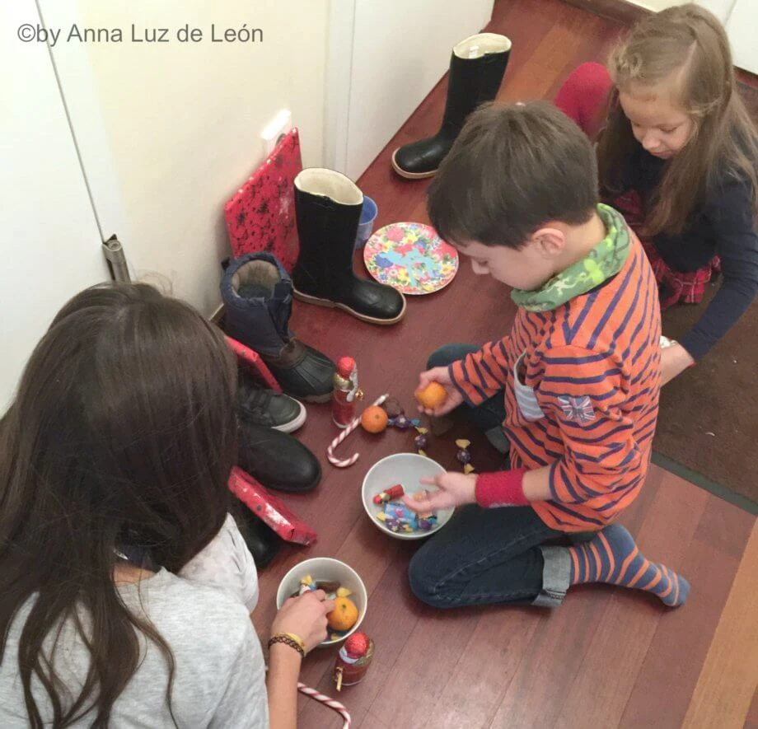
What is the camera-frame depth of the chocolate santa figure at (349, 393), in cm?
143.5
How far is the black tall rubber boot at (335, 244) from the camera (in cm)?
158.2
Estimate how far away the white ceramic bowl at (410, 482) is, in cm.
140.5
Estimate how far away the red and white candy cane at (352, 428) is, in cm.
146.3
